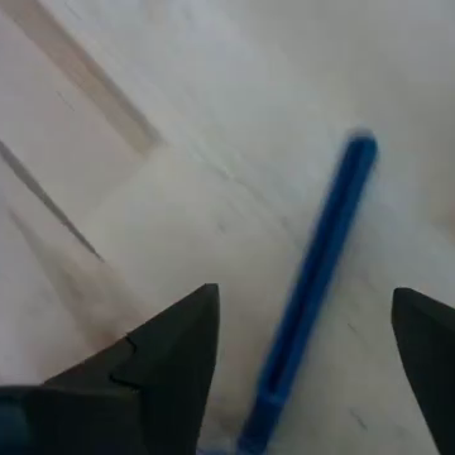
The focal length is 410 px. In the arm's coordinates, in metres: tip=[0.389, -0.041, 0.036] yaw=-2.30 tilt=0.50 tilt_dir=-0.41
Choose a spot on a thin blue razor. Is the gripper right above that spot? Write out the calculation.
Thin blue razor: at (312, 278)
Spot straight below the gripper: (313, 299)
Error right in the picture ≈ 0.000 m
Error up in the picture ≈ 0.006 m
Picture right, in the arm's axes = (cos(yaw), sin(yaw)) = (cos(-2.30), sin(-2.30)) = (-0.666, -0.746)
Picture up, in the arm's axes = (-sin(yaw), cos(yaw)) = (0.746, -0.666)
Move = error right · picture right + error up · picture up = 0.000 · (-0.666, -0.746) + 0.006 · (0.746, -0.666) = (0.004, -0.004) m
Goal = tip + move = (0.389, -0.041) + (0.004, -0.004) = (0.393, -0.045) m
Distance to move = √(0.004² + (-0.004)²) = 0.006 m
Lined up (within 0.02 m)? 0.006 < 0.02, so yes
